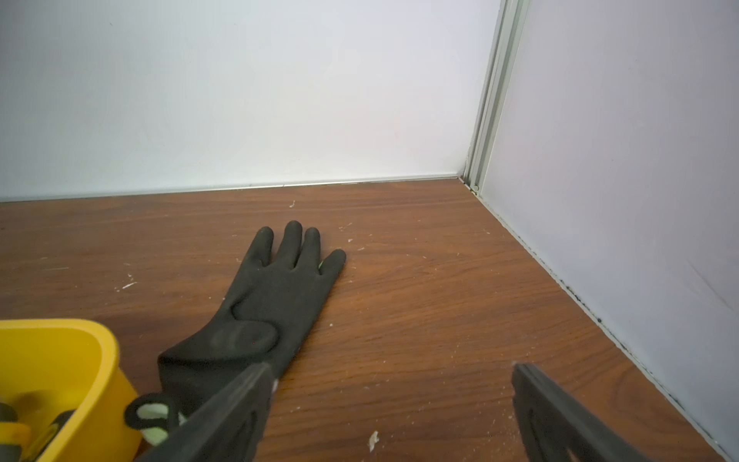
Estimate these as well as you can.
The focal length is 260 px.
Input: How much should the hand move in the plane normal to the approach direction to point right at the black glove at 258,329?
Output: Left by 10.5 centimetres and down by 6.9 centimetres.
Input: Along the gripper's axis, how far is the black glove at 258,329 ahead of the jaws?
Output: 8.9 centimetres.
